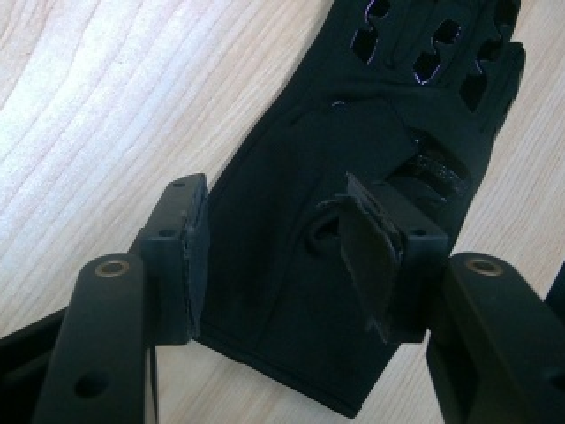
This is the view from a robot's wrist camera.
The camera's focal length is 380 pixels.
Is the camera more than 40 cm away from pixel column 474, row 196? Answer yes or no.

No

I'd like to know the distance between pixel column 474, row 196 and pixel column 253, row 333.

Approx. 11.5 cm

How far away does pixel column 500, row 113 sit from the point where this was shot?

Approx. 18.7 cm

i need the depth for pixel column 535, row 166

Approx. 20.4 cm

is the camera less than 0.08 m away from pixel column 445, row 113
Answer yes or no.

No

